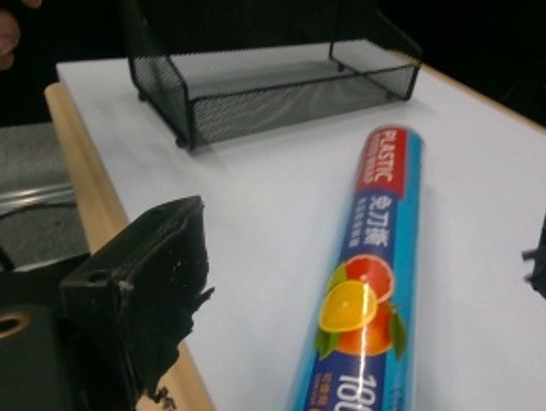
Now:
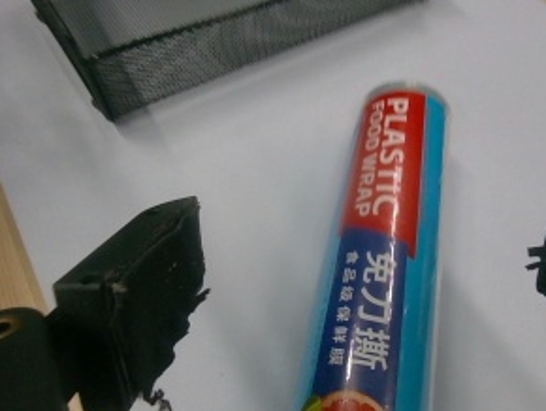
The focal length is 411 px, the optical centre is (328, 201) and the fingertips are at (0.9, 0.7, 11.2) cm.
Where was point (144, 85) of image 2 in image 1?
[212, 128]
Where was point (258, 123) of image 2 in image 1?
[290, 160]
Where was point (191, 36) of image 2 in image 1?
[249, 97]
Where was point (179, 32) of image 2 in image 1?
[243, 93]
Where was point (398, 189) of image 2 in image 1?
[391, 168]
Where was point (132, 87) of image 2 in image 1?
[205, 128]
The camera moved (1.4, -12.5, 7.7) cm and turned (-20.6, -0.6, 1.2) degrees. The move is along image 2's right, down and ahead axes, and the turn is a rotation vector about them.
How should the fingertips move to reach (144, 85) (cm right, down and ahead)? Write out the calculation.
Match in image 1: (212, 128)
Lens distortion: small
Corrected for the turn = (212, 128) rotated by (20.6, 0.6, -1.2) degrees = (197, -39)
Parallax in y = -39 - 85 = -124 px
Pixels from centre = -39 - 201 = -240 px
Depth = (focal length × move down - pixels from centre × move ahead) / parallax = (411 × (-12.5) - (-240) × 7.7) / (-124) = (-5137.5 - (-1848)) / (-124) = -3289.5 / (-124) = 26.5 cm
Right of the camera = (x - centre x) × depth / focal length = (144 - 328) × 26.5 / 411 = -11.9 cm
Down from the camera = (y - centre y) × depth / focal length = (85 - 201) × 26.5 / 411 = -7.5 cm
From the fingertips = (right, down, depth) - fingertips = (-11.9, -7.5, 26.5) - (0.9, 0.7, 11.2) = (-12.8, -8.2, 15.3) cm
Is that point where the fingertips would close? no
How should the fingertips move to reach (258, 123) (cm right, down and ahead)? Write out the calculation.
Match in image 1: (290, 160)
Lens distortion: small
Corrected for the turn = (290, 160) rotated by (20.6, 0.6, -1.2) degrees = (288, -1)
Parallax in y = -1 - 123 = -124 px
Pixels from centre = -1 - 201 = -202 px
Depth = (focal length × move down - pixels from centre × move ahead) / parallax = (411 × (-12.5) - (-202) × 7.7) / (-124) = (-5137.5 - (-1555.4)) / (-124) = -3582.1 / (-124) = 28.9 cm
Right of the camera = (x - centre x) × depth / focal length = (258 - 328) × 28.9 / 411 = -4.9 cm
Down from the camera = (y - centre y) × depth / focal length = (123 - 201) × 28.9 / 411 = -5.5 cm
From the fingertips = (right, down, depth) - fingertips = (-4.9, -5.5, 28.9) - (0.9, 0.7, 11.2) = (-5.8, -6.2, 17.7) cm
Is that point where the fingertips would close? no
